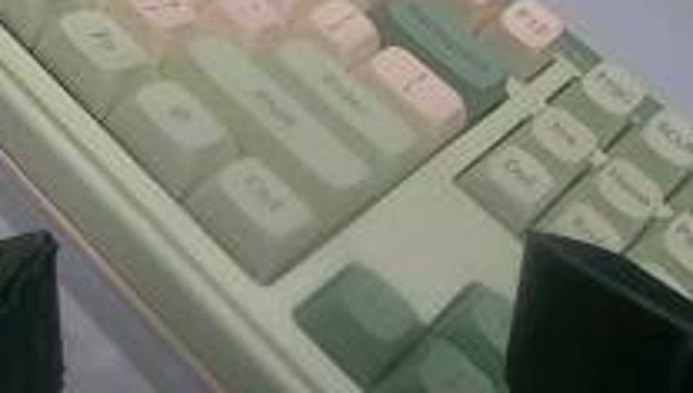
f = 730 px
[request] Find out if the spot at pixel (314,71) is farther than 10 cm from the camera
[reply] Yes
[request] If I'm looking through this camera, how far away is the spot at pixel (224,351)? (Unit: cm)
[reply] 12.9 cm
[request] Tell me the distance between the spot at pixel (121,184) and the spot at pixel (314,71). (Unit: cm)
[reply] 5.4 cm
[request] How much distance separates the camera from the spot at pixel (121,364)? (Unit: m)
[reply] 0.134 m
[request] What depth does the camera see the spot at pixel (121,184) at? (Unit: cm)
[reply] 13.4 cm
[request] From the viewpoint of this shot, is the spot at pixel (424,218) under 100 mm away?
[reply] No
